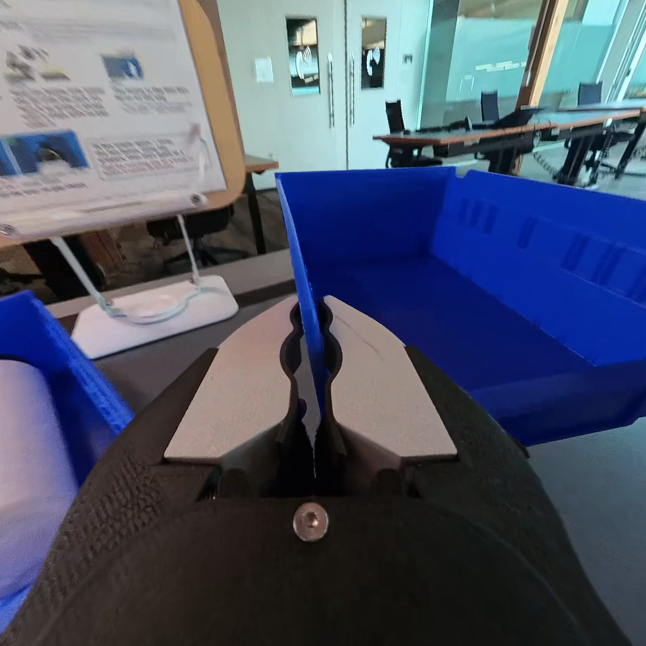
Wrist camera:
- What's the spatial distance between the spot at column 273, row 126 and the dark table at column 588, row 519? No need to be exact.
- 4945 millimeters
- Check: the spot at column 599, row 477 nearer than 94 millimeters to camera?
- no
- Does the dark table at column 588, row 519 lie beyond 380 millimeters of the camera?
- no
- quick q: the spot at column 21, row 69 under 600 millimeters from the cam?
- yes
- Say how far the spot at column 406, row 189 is from the spot at column 550, row 58. No need to be exact.
- 4757 millimeters
- How far are the spot at column 201, row 251 and the spot at column 375, row 280 from each other? No need to be exact.
- 1993 millimeters
